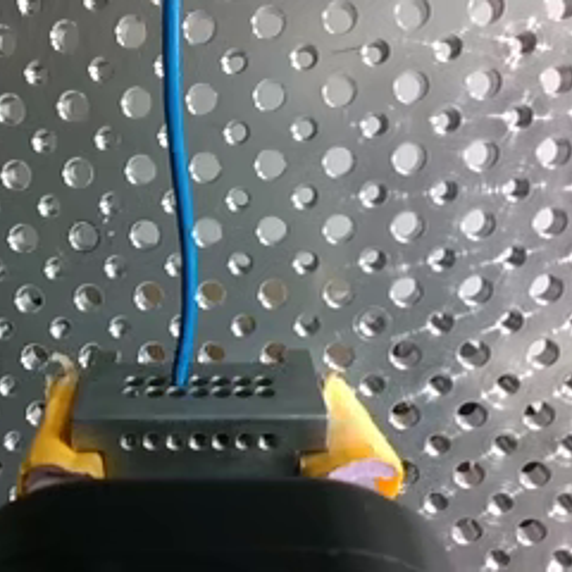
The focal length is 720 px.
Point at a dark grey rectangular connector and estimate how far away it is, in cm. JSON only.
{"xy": [229, 425], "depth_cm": 11.6}
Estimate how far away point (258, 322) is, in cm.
22.8
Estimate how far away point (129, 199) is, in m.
0.224
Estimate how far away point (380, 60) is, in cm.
20.7
